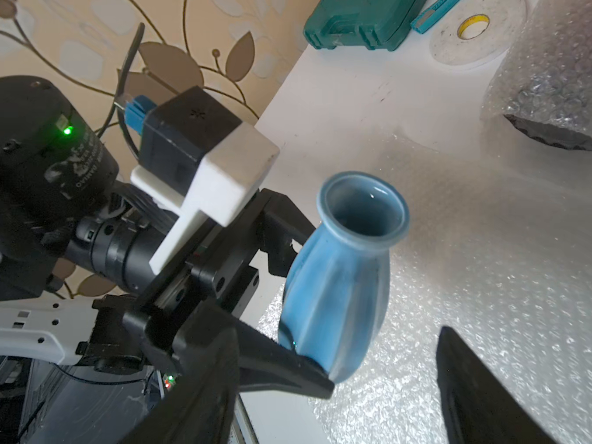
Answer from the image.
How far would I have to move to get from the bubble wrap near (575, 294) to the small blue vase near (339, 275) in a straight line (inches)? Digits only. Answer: 8.6
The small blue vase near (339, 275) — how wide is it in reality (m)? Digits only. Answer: 0.046
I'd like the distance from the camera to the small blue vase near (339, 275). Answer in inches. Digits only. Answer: 4.9
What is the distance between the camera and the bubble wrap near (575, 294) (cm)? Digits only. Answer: 22.7
